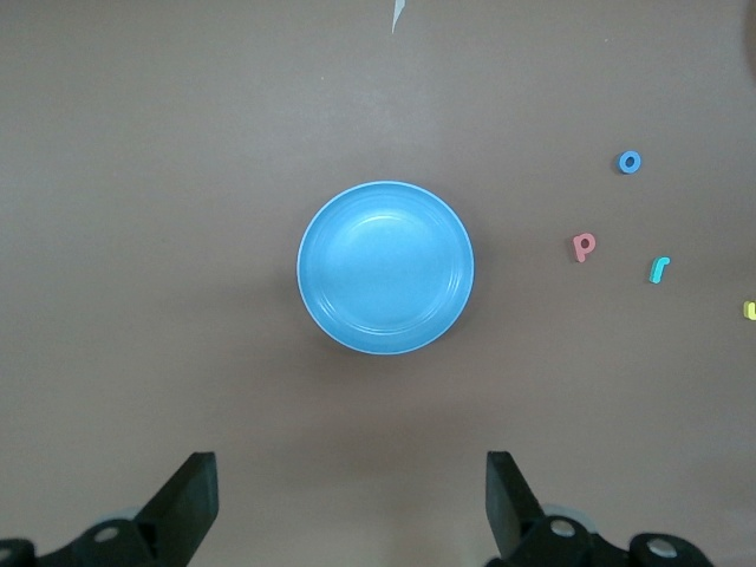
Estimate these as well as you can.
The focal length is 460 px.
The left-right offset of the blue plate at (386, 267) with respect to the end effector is 16 mm to the right.
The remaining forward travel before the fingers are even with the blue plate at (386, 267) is 371 mm.
